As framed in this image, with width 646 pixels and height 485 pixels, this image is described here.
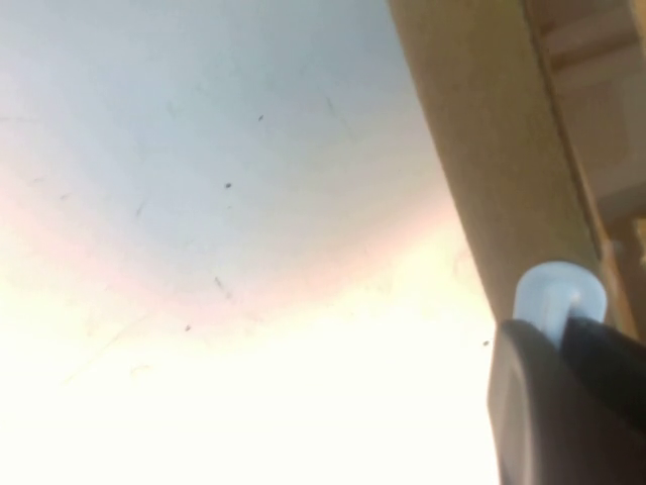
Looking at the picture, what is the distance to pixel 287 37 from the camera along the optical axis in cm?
30.3

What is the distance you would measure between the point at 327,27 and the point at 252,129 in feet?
0.236

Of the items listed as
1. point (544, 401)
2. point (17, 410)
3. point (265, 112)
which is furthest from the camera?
point (265, 112)

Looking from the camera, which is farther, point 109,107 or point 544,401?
point 109,107

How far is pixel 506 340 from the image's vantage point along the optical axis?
0.114m

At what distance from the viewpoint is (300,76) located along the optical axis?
30.7 centimetres

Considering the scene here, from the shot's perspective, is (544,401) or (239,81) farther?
(239,81)

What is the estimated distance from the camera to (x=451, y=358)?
1.208 feet

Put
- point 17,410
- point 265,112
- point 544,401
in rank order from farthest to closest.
point 265,112
point 17,410
point 544,401

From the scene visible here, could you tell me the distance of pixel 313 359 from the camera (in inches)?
12.23

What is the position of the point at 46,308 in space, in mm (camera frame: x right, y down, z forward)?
(-105, 23, 240)

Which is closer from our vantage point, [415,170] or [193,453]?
[193,453]

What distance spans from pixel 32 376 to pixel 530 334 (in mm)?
199

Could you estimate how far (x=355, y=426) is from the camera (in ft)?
1.067

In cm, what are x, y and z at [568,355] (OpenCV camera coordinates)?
(4.2, 1.8, 10.2)

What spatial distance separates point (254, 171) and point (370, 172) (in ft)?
0.236

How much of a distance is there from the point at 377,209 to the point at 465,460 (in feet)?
0.543

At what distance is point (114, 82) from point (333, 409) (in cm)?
18.9

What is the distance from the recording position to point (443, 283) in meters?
0.365

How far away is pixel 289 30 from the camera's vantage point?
0.304 metres

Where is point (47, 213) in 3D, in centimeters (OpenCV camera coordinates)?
(-10.4, -1.4, 24.1)

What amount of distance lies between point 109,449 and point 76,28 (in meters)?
0.171

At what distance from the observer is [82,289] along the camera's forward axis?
9.78 inches
